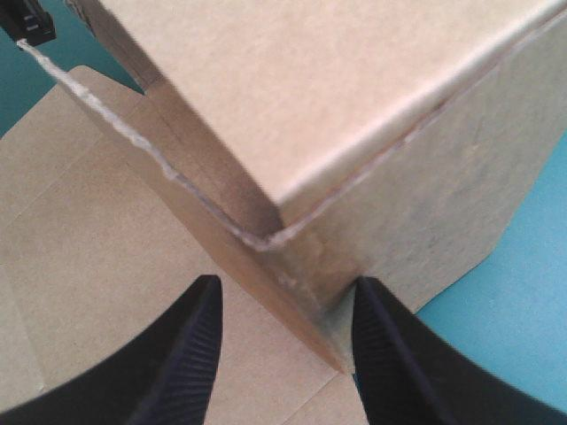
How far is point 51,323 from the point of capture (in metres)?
0.32

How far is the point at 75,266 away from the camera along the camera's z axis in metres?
0.33

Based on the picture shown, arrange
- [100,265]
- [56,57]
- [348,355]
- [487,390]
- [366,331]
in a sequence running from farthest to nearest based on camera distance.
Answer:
[56,57]
[100,265]
[348,355]
[366,331]
[487,390]

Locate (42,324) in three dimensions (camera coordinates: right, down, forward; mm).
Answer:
(-174, 96, 321)

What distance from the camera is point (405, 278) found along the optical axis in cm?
15.4

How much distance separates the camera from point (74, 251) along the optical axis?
1.096 feet

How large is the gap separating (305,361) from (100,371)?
19.1 cm

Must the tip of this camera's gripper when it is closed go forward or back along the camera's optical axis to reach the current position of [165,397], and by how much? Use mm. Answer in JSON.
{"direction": "back", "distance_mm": 53}

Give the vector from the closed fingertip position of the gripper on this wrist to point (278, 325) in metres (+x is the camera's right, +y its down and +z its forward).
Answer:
(-0.004, 0.047, 0.137)

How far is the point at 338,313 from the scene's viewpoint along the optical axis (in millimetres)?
135

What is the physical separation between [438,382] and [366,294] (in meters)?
0.04

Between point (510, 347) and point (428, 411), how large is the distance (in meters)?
0.19

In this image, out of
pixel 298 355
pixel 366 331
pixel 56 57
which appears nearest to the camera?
pixel 366 331

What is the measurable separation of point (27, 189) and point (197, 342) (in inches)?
13.56

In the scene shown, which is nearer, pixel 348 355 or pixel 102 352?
pixel 348 355

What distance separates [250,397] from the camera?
250mm

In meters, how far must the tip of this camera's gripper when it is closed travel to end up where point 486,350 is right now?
0.15

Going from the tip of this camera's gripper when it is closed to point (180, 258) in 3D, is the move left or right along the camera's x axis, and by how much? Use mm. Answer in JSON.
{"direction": "left", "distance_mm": 73}

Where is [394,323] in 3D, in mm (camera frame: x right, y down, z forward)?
(23, 28, 92)

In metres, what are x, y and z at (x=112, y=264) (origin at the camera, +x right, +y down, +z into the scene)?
(-0.124, 0.053, 0.320)

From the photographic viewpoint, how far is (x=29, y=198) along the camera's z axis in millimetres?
368

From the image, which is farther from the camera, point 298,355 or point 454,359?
point 298,355

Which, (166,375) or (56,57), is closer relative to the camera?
(166,375)

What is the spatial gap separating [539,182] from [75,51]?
0.40 metres

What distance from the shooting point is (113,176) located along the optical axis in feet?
1.14

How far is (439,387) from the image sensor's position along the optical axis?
0.07 m

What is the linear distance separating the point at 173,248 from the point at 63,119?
17.1 cm
